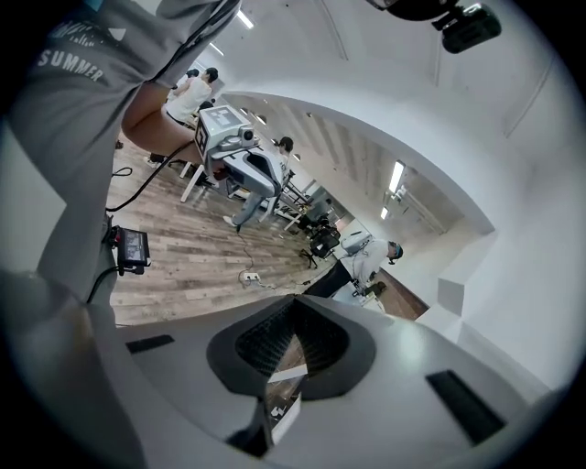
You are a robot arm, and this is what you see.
**Question:** Estimate the true distance between the surface at (291, 234) and the surface at (329, 233).
**Answer:** Approx. 1.40m

**Question:** What distance separates the surface at (329, 233) from the camera?
**Answer:** Approx. 3.26m

**Question:** Which one's nearer, the surface at (176, 224) or the surface at (291, 234)?
**Answer:** The surface at (176, 224)

**Question:** ok so the surface at (232, 305) and the surface at (215, 210), which one is further away from the camera in this shot
**Answer:** The surface at (215, 210)

